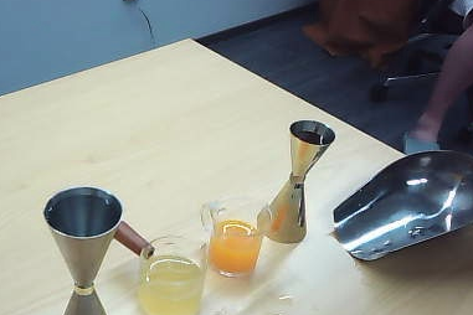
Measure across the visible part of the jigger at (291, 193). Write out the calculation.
Physical size ≈ 13.1 cm
Edge pixels: (276, 241), (316, 122)
Size in the image = √((316 − 276)² + (241 − 122)²) = 126 px
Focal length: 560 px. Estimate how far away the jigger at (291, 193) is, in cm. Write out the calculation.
Distance from the camera = focal length × physical size ÷ size in the image = 560 × 13.1 ÷ 126 = 58.2 cm
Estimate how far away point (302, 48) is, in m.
2.930
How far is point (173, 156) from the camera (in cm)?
70.5
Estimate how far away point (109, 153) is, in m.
0.702
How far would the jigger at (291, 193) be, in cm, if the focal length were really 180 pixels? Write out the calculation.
Distance from the camera = focal length × physical size ÷ size in the image = 180 × 13.1 ÷ 126 = 18.7 cm
